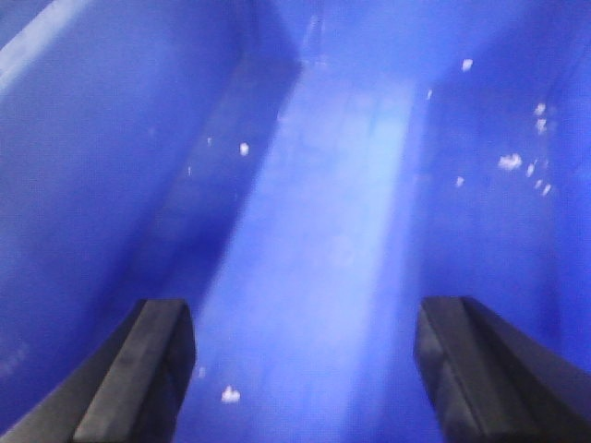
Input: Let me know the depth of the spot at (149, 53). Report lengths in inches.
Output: 12.8in.
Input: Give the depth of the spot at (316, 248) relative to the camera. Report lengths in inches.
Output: 14.0in.
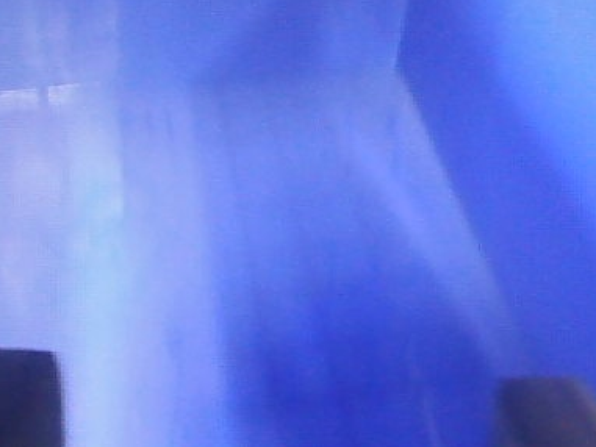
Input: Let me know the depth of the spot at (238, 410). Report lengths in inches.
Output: 13.5in.
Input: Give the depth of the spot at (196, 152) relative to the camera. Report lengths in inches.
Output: 18.0in.
